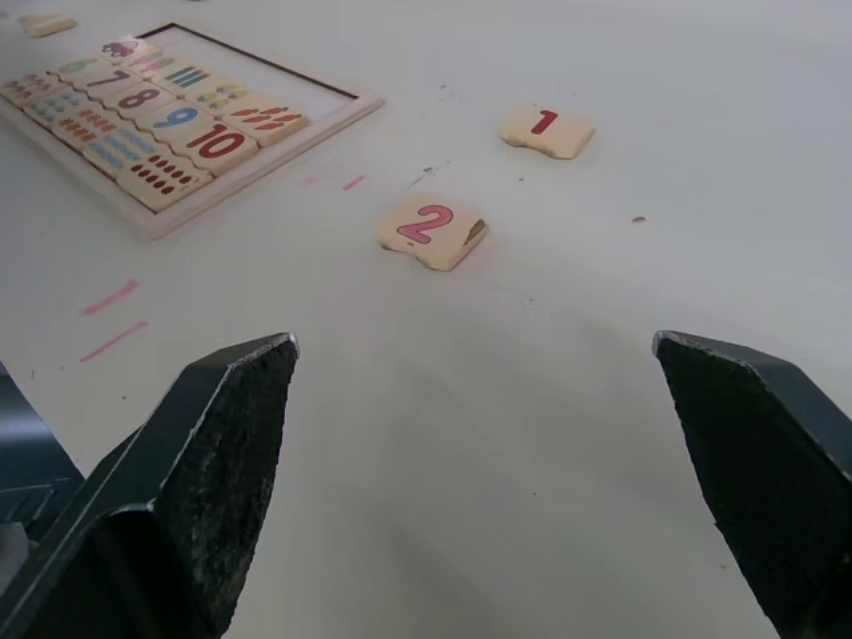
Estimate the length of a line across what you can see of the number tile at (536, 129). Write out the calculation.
Real size: about 3.7 cm
Edge pixels: (504, 122), (587, 141)
Size in the image = sqrt((587 - 504)^2 + (141 - 122)^2) = 85 px
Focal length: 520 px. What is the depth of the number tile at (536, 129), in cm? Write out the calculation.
Distance from the camera = focal length * real size / size in the image = 520 * 3.7 / 85 = 22.6 cm
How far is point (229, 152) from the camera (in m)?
0.23
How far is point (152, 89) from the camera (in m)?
0.27
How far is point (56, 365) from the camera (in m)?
0.16
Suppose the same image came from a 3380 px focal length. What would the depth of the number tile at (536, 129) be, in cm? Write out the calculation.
Distance from the camera = focal length * real size / size in the image = 3380 * 3.7 / 85 = 147.1 cm
